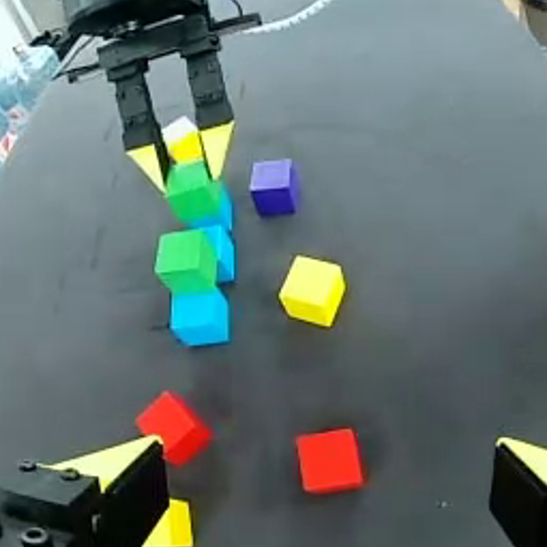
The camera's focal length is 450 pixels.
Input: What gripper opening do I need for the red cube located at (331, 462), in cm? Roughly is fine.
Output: About 3 cm
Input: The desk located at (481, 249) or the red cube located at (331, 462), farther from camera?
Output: The desk
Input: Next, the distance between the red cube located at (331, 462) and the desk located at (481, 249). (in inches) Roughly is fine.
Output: About 7 in
